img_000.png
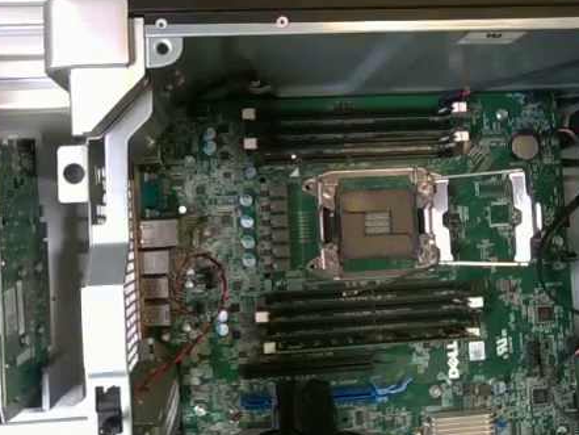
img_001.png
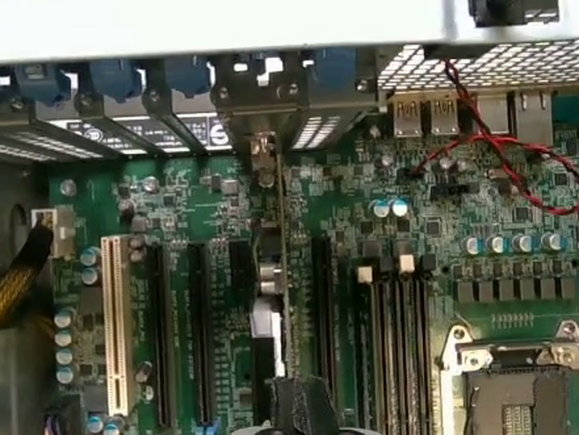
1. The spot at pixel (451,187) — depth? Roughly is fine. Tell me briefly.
Around 260mm.
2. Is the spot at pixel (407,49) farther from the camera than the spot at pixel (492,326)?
no
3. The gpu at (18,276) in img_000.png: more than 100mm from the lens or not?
yes
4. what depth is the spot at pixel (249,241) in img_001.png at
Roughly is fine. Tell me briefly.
Close to 257mm.
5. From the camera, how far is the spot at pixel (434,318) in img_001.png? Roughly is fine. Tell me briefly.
That's 266mm.
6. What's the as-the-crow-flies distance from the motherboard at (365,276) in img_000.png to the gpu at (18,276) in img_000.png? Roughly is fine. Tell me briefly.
About 224mm apart.
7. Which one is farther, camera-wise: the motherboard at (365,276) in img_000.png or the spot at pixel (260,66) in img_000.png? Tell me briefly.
The more distant is the motherboard at (365,276) in img_000.png.
